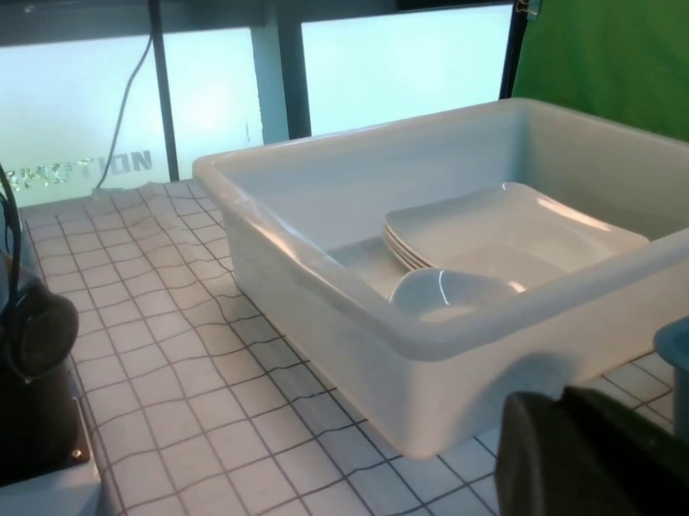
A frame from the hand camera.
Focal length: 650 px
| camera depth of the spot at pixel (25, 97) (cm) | 105 |
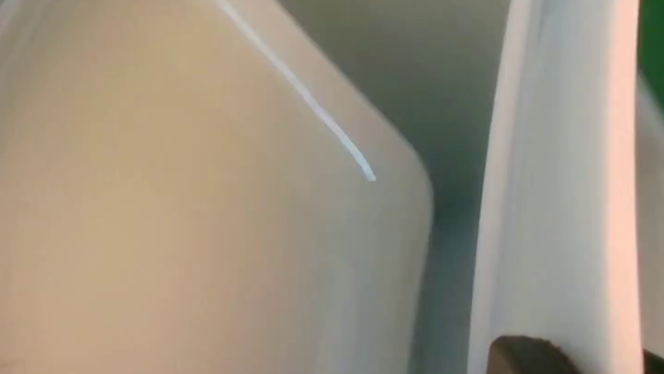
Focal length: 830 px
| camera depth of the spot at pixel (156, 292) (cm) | 30 |
